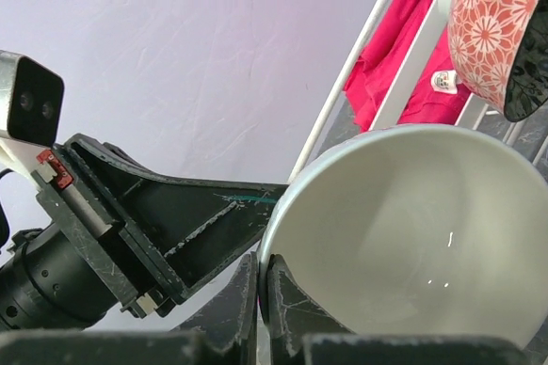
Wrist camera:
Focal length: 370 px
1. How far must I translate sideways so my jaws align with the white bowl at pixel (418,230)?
Right 6.9 cm
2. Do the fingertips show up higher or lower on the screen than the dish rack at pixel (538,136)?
Lower
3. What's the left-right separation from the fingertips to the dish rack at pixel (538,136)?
Right 17.9 cm
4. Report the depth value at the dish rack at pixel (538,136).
23.9 cm
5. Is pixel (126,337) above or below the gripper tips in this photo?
Below
